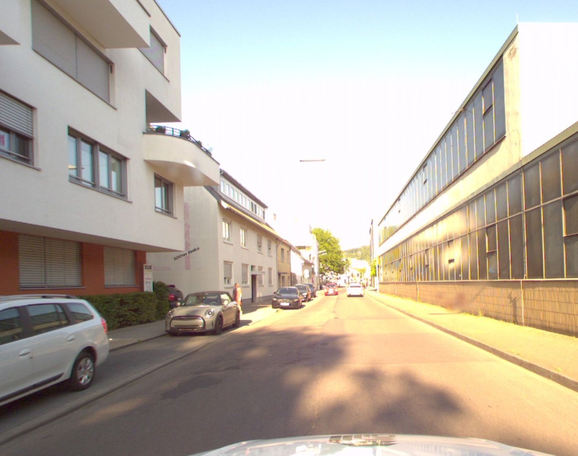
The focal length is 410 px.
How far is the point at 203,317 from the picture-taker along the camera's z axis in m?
13.4

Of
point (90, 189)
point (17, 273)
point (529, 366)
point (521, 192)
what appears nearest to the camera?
point (529, 366)

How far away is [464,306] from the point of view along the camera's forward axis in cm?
1575

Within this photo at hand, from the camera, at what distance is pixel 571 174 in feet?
28.2

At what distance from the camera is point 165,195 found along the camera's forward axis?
19124mm

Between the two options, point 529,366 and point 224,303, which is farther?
point 224,303

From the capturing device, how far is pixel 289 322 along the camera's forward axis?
17.2 metres

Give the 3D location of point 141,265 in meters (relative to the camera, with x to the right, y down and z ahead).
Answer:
(-6.26, 1.71, 19.13)

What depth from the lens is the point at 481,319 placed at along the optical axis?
42.9 feet

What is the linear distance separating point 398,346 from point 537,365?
11.7ft

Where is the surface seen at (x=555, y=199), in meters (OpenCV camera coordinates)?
(6.52, -0.73, 9.17)

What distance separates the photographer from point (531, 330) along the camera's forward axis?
31.7 ft

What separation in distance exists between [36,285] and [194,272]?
11.7 metres

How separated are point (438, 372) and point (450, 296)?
12.6 meters

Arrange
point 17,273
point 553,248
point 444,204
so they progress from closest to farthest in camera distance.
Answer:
point 553,248, point 17,273, point 444,204

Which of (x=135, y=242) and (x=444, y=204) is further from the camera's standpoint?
(x=444, y=204)

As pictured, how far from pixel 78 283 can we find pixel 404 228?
2275cm

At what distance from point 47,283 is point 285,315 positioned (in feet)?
35.2

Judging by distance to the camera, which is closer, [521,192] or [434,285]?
[521,192]

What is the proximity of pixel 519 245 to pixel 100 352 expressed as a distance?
428 inches

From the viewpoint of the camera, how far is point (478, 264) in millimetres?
14563

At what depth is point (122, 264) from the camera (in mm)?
18105

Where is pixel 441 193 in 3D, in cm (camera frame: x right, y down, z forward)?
(777, -173, 1996)
